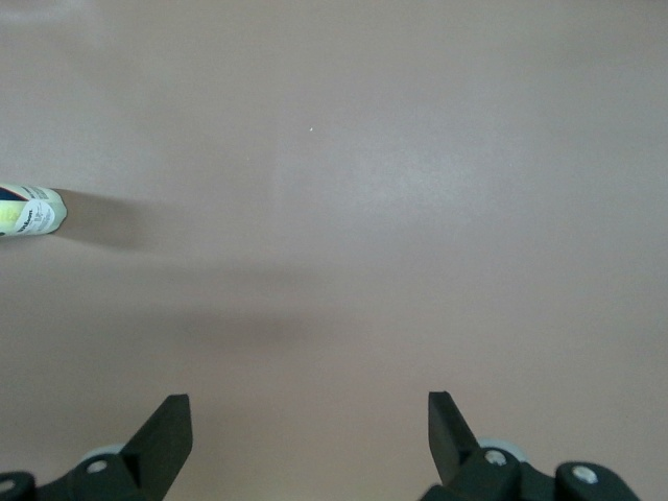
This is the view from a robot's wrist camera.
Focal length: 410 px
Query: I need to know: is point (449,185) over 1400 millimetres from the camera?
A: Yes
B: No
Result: B
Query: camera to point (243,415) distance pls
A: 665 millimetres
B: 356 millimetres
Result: A
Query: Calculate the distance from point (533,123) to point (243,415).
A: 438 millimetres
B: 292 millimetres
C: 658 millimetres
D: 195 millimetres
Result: C
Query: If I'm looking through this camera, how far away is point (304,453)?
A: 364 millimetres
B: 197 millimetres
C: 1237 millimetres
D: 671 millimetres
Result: D
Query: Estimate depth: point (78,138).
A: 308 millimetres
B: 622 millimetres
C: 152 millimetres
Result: B
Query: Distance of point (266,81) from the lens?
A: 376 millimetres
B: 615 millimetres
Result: B
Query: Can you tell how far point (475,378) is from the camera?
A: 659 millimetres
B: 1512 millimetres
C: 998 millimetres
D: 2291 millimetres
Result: A
